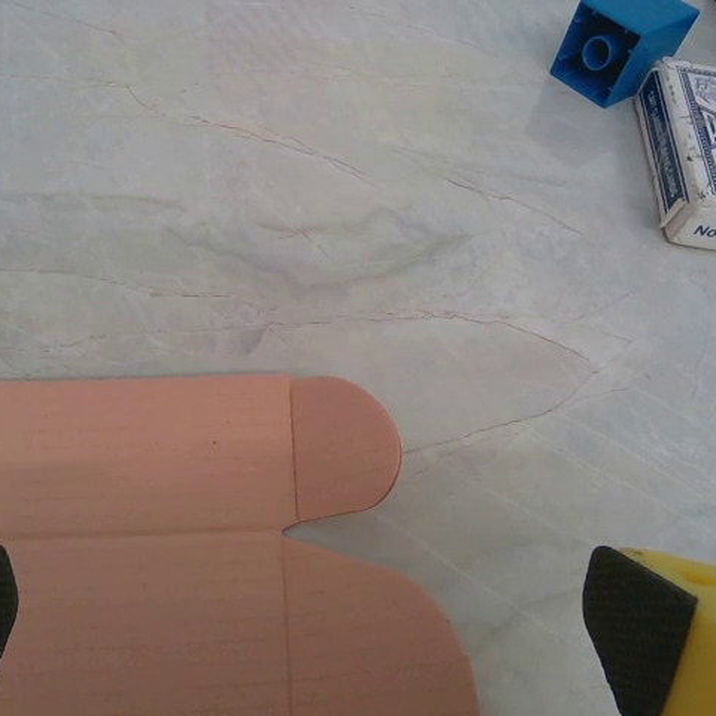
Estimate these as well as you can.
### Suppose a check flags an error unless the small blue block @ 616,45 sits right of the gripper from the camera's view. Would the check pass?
yes

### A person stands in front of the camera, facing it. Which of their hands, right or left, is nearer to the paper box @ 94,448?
right

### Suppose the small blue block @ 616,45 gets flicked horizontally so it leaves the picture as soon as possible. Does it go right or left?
right

